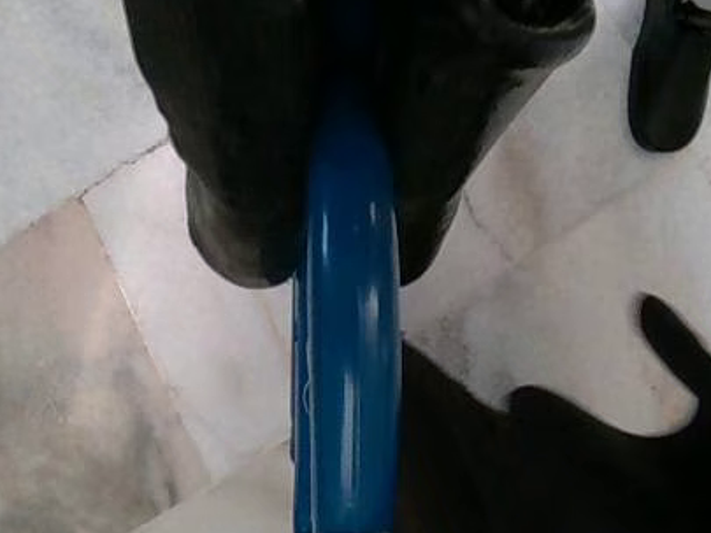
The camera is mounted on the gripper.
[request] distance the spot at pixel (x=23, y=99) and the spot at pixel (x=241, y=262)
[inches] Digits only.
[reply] 24.8
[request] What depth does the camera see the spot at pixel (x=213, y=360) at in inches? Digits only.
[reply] 26.8
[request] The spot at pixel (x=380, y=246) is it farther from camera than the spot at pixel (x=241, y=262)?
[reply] no
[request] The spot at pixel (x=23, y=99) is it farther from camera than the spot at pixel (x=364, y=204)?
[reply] yes
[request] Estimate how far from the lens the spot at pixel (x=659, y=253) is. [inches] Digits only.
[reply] 26.6
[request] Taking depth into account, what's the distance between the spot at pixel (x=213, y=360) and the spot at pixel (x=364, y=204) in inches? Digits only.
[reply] 25.1
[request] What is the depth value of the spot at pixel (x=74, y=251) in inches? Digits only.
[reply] 26.6
